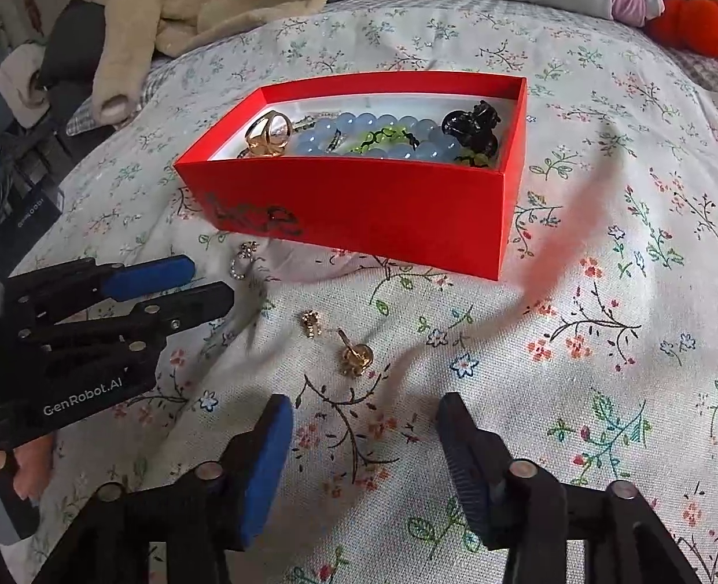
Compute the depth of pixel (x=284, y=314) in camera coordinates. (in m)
0.152 m.
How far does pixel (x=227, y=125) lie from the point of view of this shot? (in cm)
20.6 cm.
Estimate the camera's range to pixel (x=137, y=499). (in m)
0.061 m.
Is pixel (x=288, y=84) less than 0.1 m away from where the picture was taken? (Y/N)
N.
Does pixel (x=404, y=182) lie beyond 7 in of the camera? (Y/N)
N.
